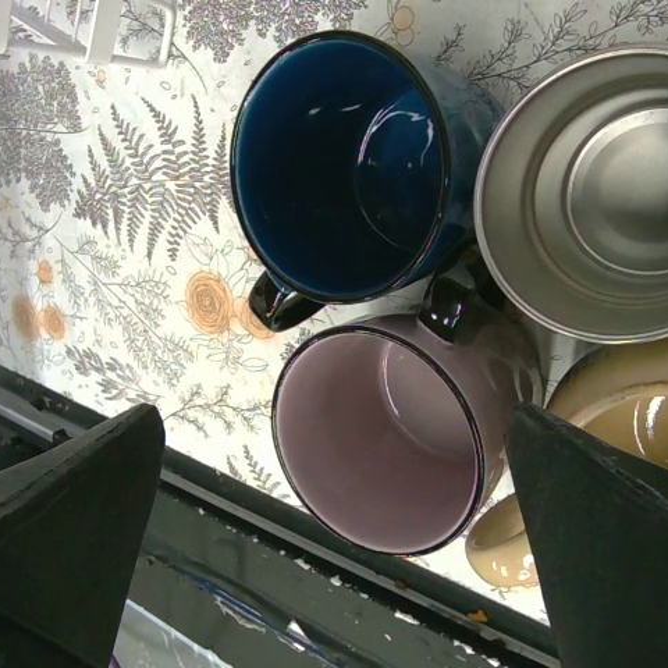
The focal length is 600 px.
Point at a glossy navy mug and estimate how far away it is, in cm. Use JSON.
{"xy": [366, 125], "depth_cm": 27.0}
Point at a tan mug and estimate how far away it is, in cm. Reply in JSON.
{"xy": [657, 386], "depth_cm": 15.8}
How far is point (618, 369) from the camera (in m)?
0.173
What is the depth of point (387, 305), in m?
0.302
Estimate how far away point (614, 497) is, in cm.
9.1
